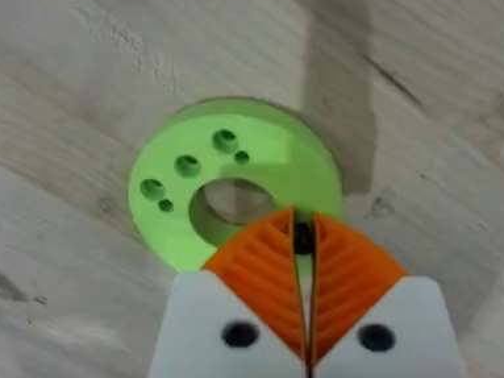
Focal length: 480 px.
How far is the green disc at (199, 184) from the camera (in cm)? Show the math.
True size ≈ 8.4 cm
Edge pixels: (132, 210), (319, 141)
Size in the image = √((319 − 132)² + (210 − 141)²) = 199 px
Distance = focal length × true size ÷ size in the image = 480 × 8.4 ÷ 199 = 20.3 cm
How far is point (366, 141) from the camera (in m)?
0.20
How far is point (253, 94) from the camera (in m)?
0.19
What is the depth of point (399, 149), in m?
0.20
